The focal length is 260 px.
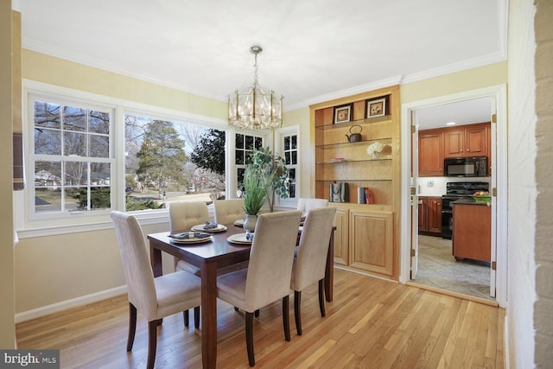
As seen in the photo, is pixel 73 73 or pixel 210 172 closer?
pixel 73 73

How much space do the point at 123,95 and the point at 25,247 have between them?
71.2 inches

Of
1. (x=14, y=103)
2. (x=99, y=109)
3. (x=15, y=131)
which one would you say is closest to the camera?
(x=15, y=131)

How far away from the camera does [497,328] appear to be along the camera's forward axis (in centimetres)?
221

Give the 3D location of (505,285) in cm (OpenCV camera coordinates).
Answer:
(228, 101, 257)

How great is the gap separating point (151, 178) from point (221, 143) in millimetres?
1234

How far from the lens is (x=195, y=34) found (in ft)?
7.45

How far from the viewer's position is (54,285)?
8.22 feet

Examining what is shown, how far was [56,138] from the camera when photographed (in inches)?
103

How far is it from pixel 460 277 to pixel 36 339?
4522 mm

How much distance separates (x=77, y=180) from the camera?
2738mm

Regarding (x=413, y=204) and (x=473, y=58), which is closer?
(x=473, y=58)

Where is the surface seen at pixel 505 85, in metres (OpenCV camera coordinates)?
(2.31, -0.99, 2.61)

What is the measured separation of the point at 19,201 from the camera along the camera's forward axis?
7.67 feet

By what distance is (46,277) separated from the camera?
246cm

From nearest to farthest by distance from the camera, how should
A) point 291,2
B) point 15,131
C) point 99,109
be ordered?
point 15,131 < point 291,2 < point 99,109

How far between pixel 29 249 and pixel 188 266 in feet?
4.84

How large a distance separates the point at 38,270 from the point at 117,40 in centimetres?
228

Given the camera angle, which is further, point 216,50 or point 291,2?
point 216,50

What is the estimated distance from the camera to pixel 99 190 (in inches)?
113

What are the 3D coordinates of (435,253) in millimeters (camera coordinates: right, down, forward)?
(2780, 1212, 4535)

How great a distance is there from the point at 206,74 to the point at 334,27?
1.67 meters

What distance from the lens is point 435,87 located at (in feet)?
9.95
